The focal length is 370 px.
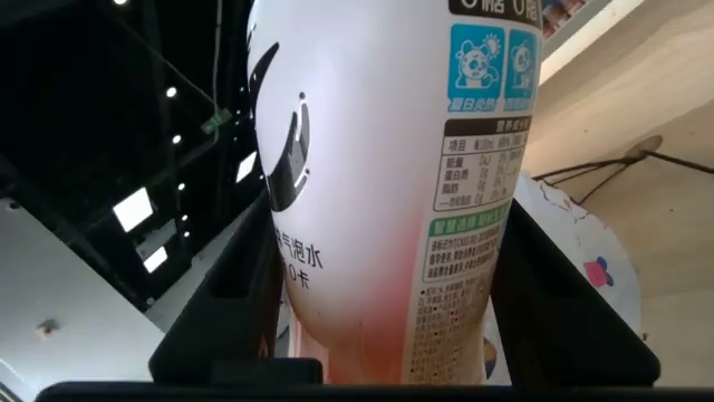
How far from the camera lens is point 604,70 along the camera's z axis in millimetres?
430

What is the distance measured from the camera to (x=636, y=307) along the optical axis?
0.333 metres

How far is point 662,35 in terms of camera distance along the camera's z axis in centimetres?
38.0

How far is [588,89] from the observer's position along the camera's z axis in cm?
45.2
